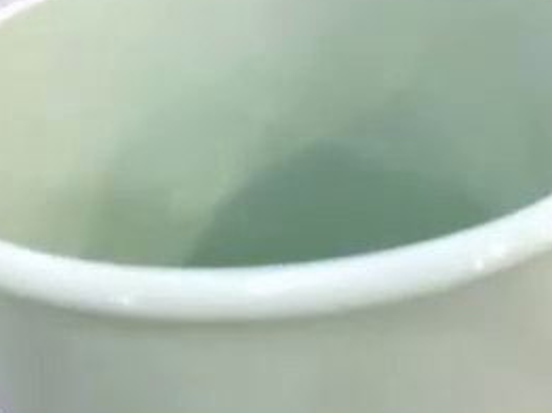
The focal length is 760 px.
closest to lens, the spot at pixel [384, 203] or the spot at pixel [32, 156]: The spot at pixel [32, 156]
which farther the spot at pixel [17, 376] vs the spot at pixel [462, 184]: The spot at pixel [462, 184]
estimated depth of the spot at pixel [365, 146]: 5 in
depth reading for the spot at pixel [220, 232]: 5 in
depth reading for the spot at pixel [17, 30]: 4 in
the spot at pixel [365, 146] → the spot at pixel [17, 30] length: 2 in
